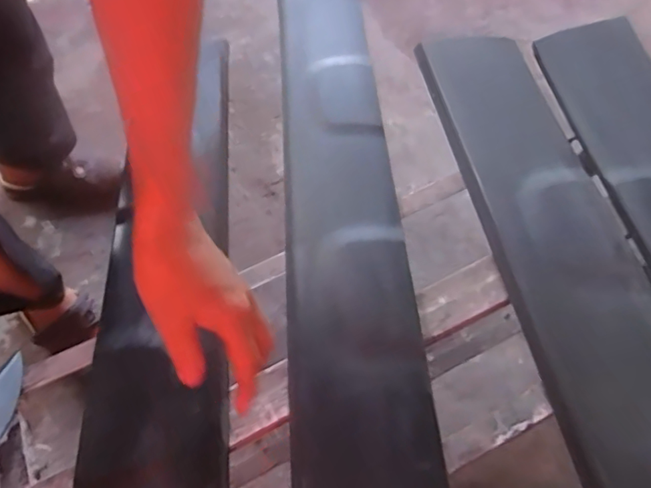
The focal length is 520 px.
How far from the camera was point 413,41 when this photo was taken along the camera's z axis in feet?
4.13

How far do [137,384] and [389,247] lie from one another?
0.28 m

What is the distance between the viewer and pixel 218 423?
0.50 meters

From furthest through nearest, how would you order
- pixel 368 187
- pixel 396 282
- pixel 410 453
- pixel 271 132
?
pixel 271 132
pixel 368 187
pixel 396 282
pixel 410 453

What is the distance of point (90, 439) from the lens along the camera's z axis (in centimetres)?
47.8

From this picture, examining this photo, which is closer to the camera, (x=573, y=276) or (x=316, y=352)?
(x=316, y=352)

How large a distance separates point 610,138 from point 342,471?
495 millimetres

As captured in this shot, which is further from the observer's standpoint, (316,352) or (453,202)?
(453,202)

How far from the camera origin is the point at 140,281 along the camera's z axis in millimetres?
365

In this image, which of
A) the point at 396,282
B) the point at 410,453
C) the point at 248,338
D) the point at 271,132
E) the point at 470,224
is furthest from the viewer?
the point at 271,132

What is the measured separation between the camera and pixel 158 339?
1.667 ft

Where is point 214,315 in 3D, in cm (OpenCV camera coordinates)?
(-8.2, 5.0, 38.0)

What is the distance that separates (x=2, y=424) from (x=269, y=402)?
24.6 cm

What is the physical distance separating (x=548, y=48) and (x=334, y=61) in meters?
0.30

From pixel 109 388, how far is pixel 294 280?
206 mm

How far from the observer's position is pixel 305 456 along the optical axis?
480mm

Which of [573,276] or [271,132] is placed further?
[271,132]

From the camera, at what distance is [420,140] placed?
108.5cm

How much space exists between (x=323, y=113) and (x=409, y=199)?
0.539 ft

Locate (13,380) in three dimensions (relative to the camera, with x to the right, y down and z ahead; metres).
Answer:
(-0.311, 0.133, 0.507)

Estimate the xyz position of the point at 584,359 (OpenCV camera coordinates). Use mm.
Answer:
(239, 104, 521)

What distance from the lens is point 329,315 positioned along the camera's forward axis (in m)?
0.52

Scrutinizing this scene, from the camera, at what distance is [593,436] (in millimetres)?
488
